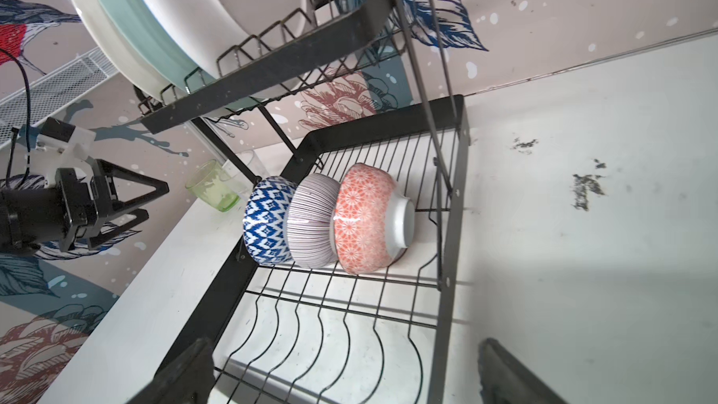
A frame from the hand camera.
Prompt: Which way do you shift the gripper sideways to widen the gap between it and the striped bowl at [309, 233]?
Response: Right

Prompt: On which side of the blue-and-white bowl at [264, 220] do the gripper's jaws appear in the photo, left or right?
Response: Right

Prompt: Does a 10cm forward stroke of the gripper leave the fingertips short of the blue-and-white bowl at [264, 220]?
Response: Yes

